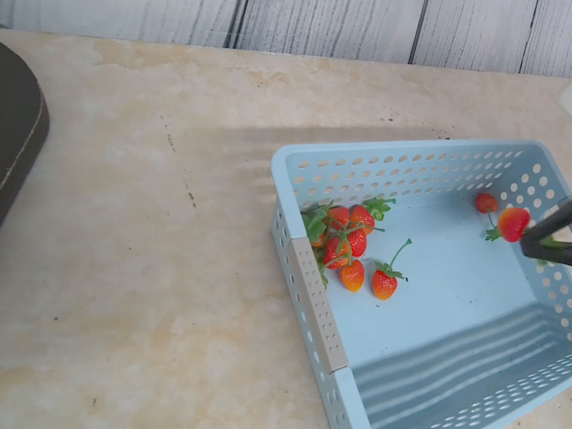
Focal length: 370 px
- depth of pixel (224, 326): 27 cm.
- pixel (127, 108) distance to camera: 35 cm.
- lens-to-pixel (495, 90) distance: 52 cm.
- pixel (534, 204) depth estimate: 35 cm.
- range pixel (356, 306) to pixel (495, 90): 41 cm.
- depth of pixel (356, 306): 30 cm.
